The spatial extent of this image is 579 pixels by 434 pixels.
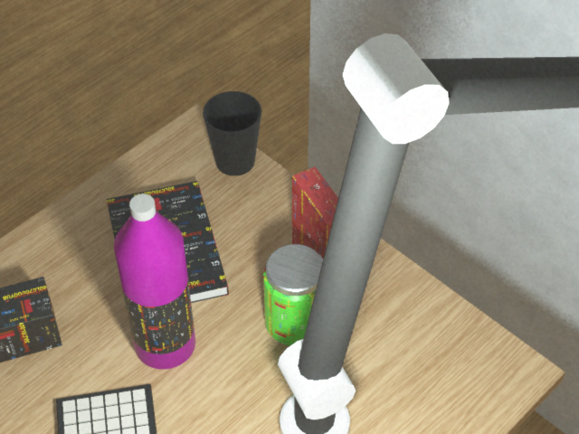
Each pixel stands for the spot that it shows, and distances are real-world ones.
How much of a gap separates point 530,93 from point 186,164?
0.801 m

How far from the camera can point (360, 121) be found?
3.421 ft

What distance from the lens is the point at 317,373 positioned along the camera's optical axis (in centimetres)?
131.3

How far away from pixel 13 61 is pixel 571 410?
1.692 meters

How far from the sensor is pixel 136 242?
4.392ft

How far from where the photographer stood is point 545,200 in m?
1.816

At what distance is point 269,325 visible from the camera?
5.065 feet

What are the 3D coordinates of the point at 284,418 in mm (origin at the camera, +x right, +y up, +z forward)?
(-7, -267, 1442)

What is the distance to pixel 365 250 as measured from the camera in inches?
45.31

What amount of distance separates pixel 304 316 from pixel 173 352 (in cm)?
18.9

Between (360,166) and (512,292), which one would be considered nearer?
(360,166)

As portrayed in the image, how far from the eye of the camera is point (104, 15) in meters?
3.007

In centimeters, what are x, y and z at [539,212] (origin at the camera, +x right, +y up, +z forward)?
(42.5, 0.8, 184.6)

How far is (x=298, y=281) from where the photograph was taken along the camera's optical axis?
4.787 ft

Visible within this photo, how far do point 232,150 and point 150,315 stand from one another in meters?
0.374

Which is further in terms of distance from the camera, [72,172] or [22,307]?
[72,172]

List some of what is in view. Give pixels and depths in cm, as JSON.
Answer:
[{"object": "jar", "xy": [289, 291], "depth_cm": 145.3}]

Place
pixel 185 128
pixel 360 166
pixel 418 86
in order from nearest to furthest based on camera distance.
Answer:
1. pixel 418 86
2. pixel 360 166
3. pixel 185 128
